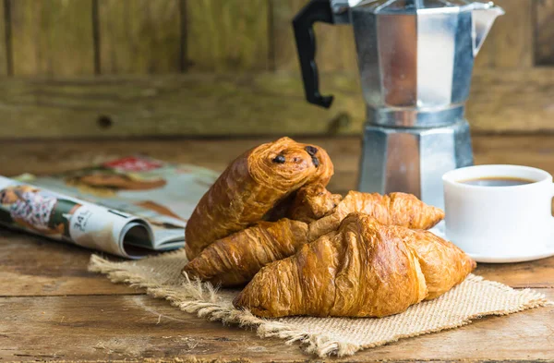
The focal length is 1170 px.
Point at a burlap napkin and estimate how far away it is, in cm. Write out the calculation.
Pixel: (321, 328)
Opposite edges: (89, 269), (547, 302)
Apparent size = sqrt((547 - 89)^2 + (302 - 269)^2) = 459 px
Real size: about 28.2 cm
Distance from the camera = focal length * real size / apparent size = 1170 * 28.2 / 459 = 71.9 cm
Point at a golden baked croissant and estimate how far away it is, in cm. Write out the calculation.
Pixel: (356, 272)
Opposite edges: (234, 298), (469, 258)
Apparent size = sqrt((469 - 234)^2 + (298 - 258)^2) = 238 px
Real size: about 14.3 cm
Distance from the camera = focal length * real size / apparent size = 1170 * 14.3 / 238 = 70.3 cm
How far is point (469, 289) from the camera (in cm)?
75.1
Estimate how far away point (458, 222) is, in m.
0.808
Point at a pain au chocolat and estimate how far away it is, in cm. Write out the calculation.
Pixel: (255, 189)
Opposite edges: (185, 237), (318, 147)
Apparent size = sqrt((318 - 185)^2 + (237 - 147)^2) = 161 px
Real size: about 10.1 cm
Distance from the camera = focal length * real size / apparent size = 1170 * 10.1 / 161 = 73.4 cm
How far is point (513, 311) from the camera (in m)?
0.719
